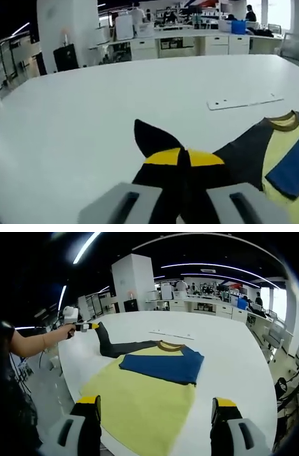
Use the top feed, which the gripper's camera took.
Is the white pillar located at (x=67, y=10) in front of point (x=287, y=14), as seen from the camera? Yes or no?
Yes
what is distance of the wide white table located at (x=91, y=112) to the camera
Its depth is about 0.51 m.
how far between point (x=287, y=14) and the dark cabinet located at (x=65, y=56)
About 6.32 m apart.
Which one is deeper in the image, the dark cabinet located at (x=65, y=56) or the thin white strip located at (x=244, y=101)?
The dark cabinet, by depth.
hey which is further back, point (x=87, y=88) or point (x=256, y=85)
Looks like point (x=87, y=88).
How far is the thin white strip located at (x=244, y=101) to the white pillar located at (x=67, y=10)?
approx 2.56 m
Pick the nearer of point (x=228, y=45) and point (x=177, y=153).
It looks like point (x=177, y=153) is nearer.
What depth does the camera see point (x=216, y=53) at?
Somewhere near 2.01 m.
